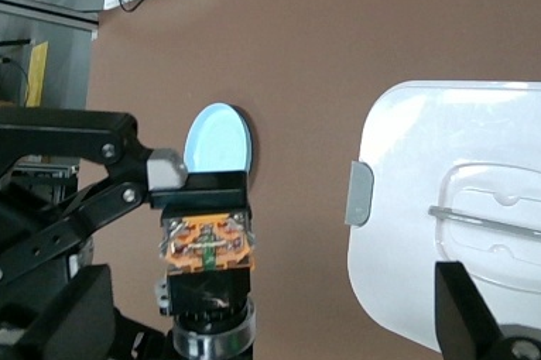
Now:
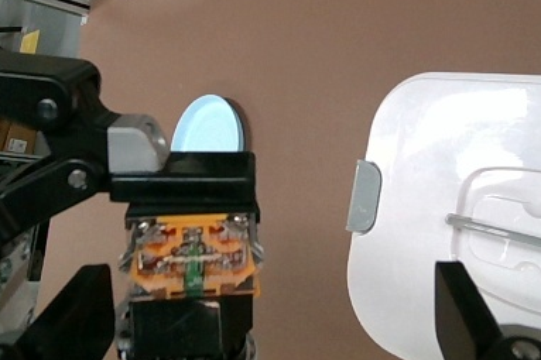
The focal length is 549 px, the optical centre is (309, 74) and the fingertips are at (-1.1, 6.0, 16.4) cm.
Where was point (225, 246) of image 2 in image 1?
[228, 235]
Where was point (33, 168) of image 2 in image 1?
[96, 189]
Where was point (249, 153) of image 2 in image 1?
[244, 169]
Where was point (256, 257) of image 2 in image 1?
[250, 242]
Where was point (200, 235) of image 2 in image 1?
[211, 228]
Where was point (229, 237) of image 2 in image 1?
[231, 229]
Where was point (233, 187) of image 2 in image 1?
[232, 195]
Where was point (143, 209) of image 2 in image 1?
[172, 213]
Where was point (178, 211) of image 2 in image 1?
[196, 213]
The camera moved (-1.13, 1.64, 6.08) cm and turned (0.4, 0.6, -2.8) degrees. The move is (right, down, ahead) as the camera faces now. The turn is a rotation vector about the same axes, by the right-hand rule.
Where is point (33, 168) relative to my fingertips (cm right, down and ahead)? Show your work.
Match in image 1: (96, 189)
Lens distortion: small
With the camera's turn undone = (96, 189) rotated by (-0.4, -0.6, 2.8) degrees = (84, 183)
Disparity in x = 84 - 33 = 51 px
Pixels from centre = 84 - 309 = -225 px
Depth = (focal length * move right - pixels from centre * move ahead) / disparity = (549 * (-1.13) - (-225) * 6.08) / 51 = (-620.37 - (-1368)) / 51 = 747.63 / 51 = 14.7 cm
Right of the camera = (x - centre x) * depth / focal length = (33 - 309) * 14.7 / 549 = -7.4 cm
Down from the camera = (y - centre y) * depth / focal length = (168 - 74) * 14.7 / 549 = 2.5 cm
Offset = (right, down, depth) - fingertips = (-7.4, 2.5, 14.7) - (-1.1, 6.0, 16.4) = (-6.3, -3.5, -1.7) cm
Would the fingertips close on that exact spot? no
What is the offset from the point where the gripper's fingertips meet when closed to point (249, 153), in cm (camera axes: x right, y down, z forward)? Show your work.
Match in image 1: (244, 169)
Lens distortion: small, but the point shifts too little to triangulate reliably
Depth by eye: about 15.9 cm
Right of the camera = (x - centre x) * depth / focal length = (249 - 309) * 15.9 / 549 = -1.7 cm
Down from the camera = (y - centre y) * depth / focal length = (153 - 74) * 15.9 / 549 = 2.3 cm
Offset = (right, down, depth) - fingertips = (-1.7, 2.3, 15.9) - (-1.1, 6.0, 16.4) = (-0.6, -3.7, -0.5) cm
Would the fingertips close on that exact spot? no
